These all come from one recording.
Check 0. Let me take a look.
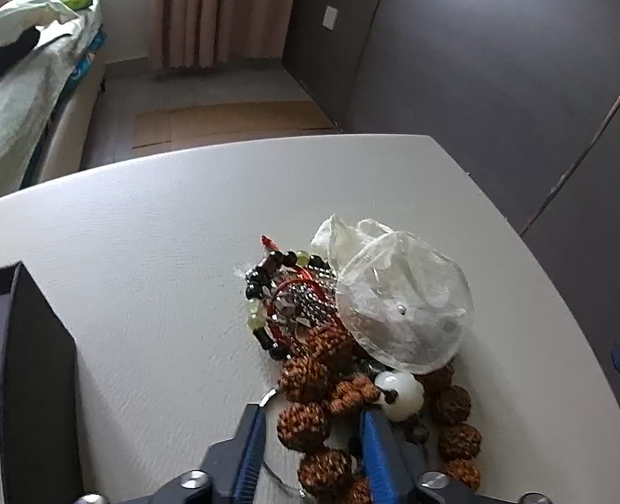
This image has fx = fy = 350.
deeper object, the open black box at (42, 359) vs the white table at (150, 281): The white table
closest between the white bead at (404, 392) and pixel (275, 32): The white bead at (404, 392)
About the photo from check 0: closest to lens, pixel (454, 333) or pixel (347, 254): Pixel (454, 333)
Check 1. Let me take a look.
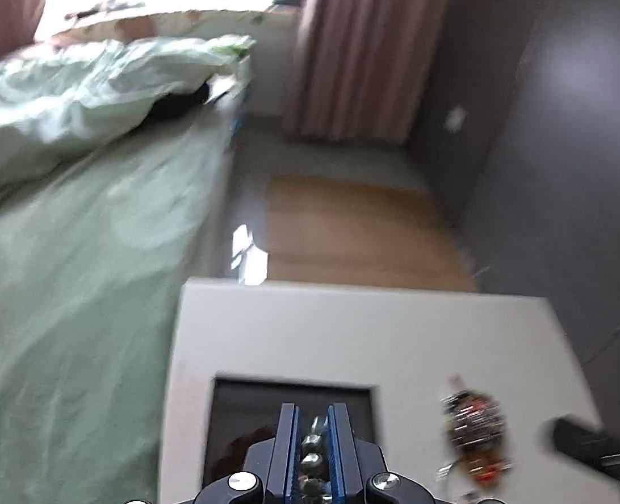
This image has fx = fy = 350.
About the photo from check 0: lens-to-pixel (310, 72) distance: 51.4 inches
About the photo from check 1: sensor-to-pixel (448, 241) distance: 48.0 inches
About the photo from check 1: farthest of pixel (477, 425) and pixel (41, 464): Pixel (477, 425)
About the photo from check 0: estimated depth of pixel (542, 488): 4.6 inches
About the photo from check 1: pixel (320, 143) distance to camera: 65.5 inches
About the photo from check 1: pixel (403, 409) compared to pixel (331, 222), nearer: Pixel (403, 409)
